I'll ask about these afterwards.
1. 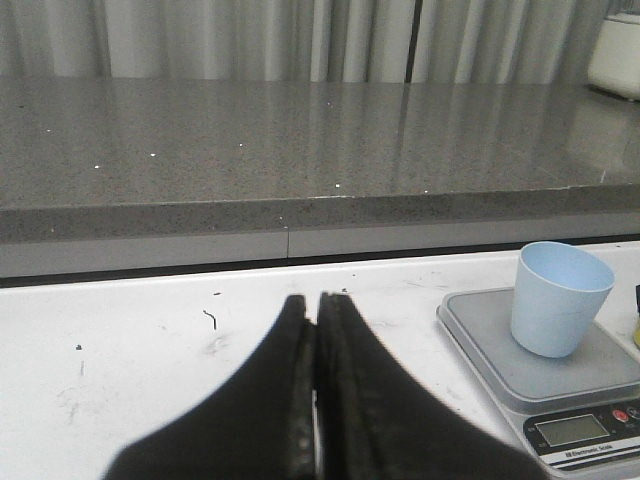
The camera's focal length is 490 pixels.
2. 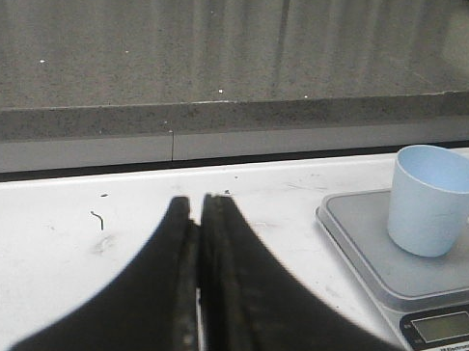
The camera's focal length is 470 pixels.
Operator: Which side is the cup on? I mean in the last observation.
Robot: right
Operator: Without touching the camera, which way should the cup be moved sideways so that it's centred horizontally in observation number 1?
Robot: left
